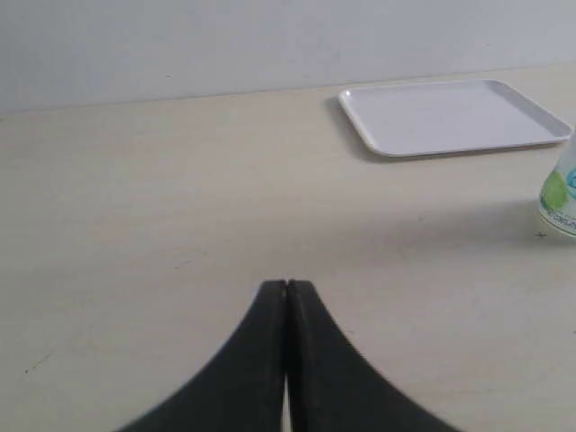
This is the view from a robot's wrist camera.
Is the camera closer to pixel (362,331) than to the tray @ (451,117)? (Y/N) Y.
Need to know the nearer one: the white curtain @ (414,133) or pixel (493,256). Can't see any white curtain.
